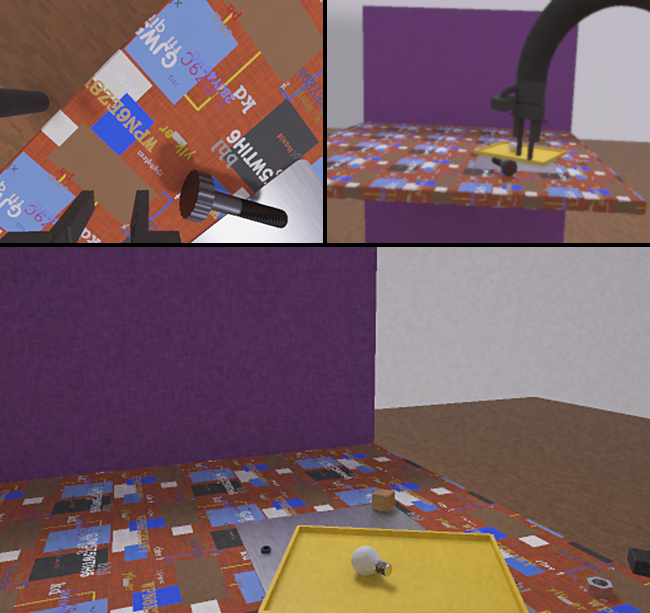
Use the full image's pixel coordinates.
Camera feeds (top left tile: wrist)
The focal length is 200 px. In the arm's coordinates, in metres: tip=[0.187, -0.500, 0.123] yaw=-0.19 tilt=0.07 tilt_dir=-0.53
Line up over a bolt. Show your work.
Bolt: at (202, 201)
Going straight down, the gripper lands at: (122, 165)
Offset right in the image ≈ 0.057 m
Offset up in the image ≈ -0.015 m
Image right, in the arm's axes = (cos(yaw), sin(yaw)) = (cos(-0.19), sin(-0.19)) = (0.982, -0.189)
Image up, in the arm's axes = (-sin(yaw), cos(yaw)) = (0.189, 0.982)
Move = offset right * image right + offset up * image up = 0.057 * (0.982, -0.189) + (-0.015) * (0.189, 0.982) = (0.053, -0.026) m
New position = tip + move = (0.187, -0.500) + (0.053, -0.026) = (0.240, -0.526) m
Length of the move = sqrt(0.053^2 + (-0.026)^2) = 0.059 m
Lined up before the move (within 0.02 m)? 0.059 >= 0.02, so no
